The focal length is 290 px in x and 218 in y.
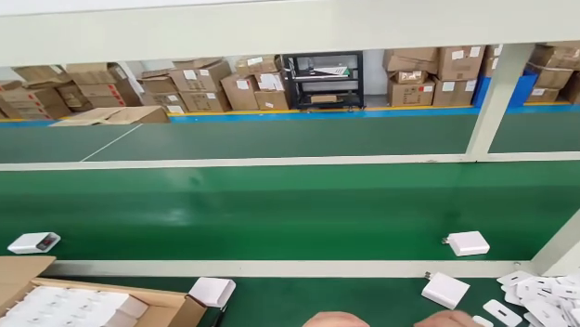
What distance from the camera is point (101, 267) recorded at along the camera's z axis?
58.3 centimetres

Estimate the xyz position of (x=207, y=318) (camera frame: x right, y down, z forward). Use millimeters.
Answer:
(-126, 305, 419)

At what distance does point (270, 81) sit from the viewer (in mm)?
3289

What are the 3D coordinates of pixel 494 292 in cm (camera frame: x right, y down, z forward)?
(30.1, 24.9, 35.1)

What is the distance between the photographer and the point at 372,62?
3.032 metres

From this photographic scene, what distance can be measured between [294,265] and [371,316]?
0.593 feet

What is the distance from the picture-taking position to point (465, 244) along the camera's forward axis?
42.9 cm

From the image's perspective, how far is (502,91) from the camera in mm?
600

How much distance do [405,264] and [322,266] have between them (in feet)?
0.476

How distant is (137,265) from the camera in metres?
0.569

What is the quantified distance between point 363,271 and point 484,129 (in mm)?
537

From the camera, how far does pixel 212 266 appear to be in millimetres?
525

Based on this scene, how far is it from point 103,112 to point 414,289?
5.854 feet

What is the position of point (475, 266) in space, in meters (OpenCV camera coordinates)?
(0.298, 0.215, 0.401)

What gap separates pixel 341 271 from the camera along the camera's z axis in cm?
45.1

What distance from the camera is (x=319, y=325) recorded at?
240 millimetres
